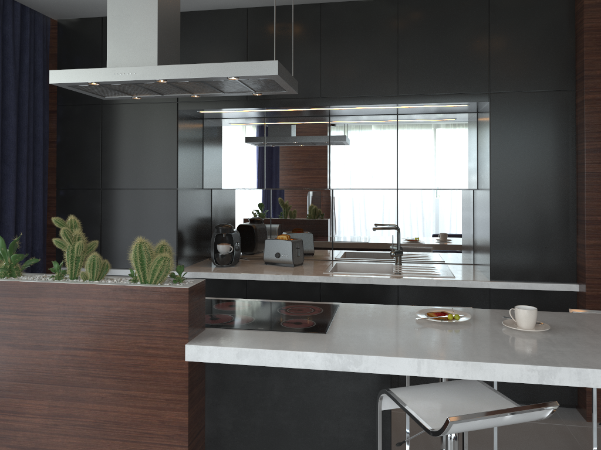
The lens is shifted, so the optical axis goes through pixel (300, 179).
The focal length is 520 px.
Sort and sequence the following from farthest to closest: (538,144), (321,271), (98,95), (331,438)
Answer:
(321,271) → (538,144) → (98,95) → (331,438)

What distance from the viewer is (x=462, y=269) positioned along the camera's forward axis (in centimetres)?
361

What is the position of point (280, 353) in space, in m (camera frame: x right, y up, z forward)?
(-0.07, -0.62, 1.84)

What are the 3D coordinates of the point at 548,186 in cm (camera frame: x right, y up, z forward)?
(150, -5, 314)

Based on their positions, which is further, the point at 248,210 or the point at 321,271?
the point at 248,210

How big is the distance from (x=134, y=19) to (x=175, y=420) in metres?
1.70

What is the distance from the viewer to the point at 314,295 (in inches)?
133

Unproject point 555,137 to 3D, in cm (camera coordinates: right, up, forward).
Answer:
(154, 25, 313)

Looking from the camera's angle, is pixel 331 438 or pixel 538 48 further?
pixel 538 48

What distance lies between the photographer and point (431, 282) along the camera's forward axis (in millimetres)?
3225

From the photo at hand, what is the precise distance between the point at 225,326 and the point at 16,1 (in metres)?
2.70

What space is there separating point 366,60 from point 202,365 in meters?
2.14

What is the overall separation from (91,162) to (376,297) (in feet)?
7.20

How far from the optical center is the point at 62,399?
2.03 metres

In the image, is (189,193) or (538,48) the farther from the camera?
(189,193)

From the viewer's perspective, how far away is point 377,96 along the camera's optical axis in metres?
3.34

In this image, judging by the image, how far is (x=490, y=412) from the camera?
146 cm

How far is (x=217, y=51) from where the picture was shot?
353 cm

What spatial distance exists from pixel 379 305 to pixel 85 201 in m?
2.28

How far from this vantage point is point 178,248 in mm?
3586

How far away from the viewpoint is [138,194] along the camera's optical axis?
362cm

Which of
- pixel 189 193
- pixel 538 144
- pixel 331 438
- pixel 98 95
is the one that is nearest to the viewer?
pixel 331 438

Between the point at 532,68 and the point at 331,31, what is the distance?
4.15 feet
